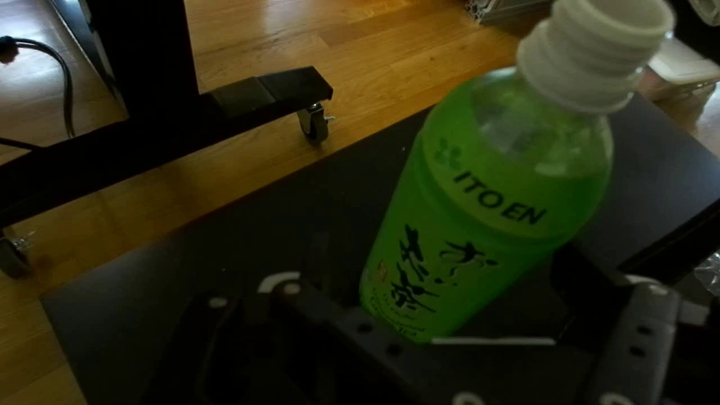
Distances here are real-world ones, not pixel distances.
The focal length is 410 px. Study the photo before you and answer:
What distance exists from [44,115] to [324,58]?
2.032ft

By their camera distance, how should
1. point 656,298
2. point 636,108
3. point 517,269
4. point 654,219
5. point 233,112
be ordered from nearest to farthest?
point 656,298 < point 517,269 < point 654,219 < point 636,108 < point 233,112

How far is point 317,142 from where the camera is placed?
2.906 feet

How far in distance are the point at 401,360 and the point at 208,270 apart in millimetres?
200

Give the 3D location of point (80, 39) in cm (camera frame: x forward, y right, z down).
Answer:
(88.3, -60.4, -35.2)

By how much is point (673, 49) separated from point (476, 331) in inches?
54.62

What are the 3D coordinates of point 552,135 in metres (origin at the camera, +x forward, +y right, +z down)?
(0.121, 0.055, -0.020)

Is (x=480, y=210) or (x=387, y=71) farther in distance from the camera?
(x=387, y=71)

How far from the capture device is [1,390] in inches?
22.13

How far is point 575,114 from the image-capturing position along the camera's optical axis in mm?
117

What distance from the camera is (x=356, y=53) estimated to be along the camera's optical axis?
43.41 inches

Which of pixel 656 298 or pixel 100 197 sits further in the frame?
pixel 100 197

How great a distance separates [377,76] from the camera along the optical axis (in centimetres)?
107.5

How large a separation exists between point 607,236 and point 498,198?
0.855 ft

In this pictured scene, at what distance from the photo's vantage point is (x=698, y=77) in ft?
3.89

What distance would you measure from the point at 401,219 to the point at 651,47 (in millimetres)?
98

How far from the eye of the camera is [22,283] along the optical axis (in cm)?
63.2

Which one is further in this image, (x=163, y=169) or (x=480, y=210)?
(x=163, y=169)

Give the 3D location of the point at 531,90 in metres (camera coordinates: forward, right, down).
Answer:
(0.120, 0.049, -0.033)

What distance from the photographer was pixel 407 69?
111.6 centimetres

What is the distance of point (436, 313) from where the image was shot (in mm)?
191

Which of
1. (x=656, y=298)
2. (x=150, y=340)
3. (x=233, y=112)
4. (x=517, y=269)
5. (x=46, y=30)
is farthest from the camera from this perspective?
(x=46, y=30)

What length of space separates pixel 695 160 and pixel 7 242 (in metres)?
0.85
